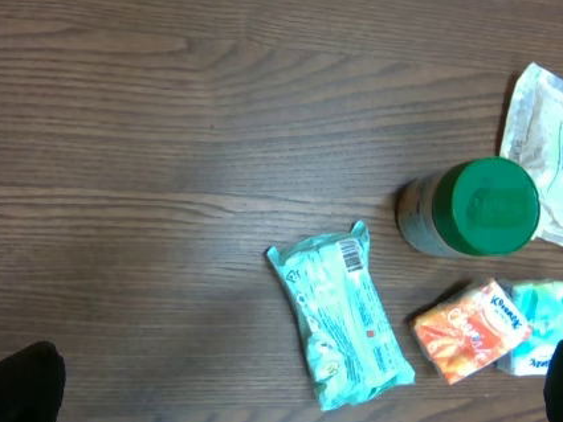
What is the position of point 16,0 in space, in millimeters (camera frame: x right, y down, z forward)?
(-195, -155, 320)

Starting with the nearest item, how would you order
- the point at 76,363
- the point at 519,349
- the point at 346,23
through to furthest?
the point at 76,363 < the point at 519,349 < the point at 346,23

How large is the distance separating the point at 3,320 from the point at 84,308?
0.174 feet

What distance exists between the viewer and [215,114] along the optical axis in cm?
33.7

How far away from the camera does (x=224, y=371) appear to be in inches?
12.60

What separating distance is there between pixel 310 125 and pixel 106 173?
6.33 inches

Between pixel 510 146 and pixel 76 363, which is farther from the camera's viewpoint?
pixel 510 146

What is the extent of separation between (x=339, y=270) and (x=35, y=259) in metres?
0.22

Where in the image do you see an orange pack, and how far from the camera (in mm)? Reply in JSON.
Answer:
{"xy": [468, 330], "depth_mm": 321}

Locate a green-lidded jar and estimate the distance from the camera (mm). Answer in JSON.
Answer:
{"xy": [474, 208], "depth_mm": 275}

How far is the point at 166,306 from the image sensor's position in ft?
1.04

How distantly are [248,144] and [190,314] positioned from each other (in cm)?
13.7

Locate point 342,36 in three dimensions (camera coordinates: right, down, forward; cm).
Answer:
(5.1, -14.7, 36.1)

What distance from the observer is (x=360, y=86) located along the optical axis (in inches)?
14.16

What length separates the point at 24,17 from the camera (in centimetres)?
32.0

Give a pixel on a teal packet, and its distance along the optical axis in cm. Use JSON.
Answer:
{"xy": [338, 315], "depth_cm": 31.5}

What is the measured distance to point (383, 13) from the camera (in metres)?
0.37

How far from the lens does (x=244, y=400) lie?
1.051 feet

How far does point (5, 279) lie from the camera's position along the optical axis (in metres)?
0.30
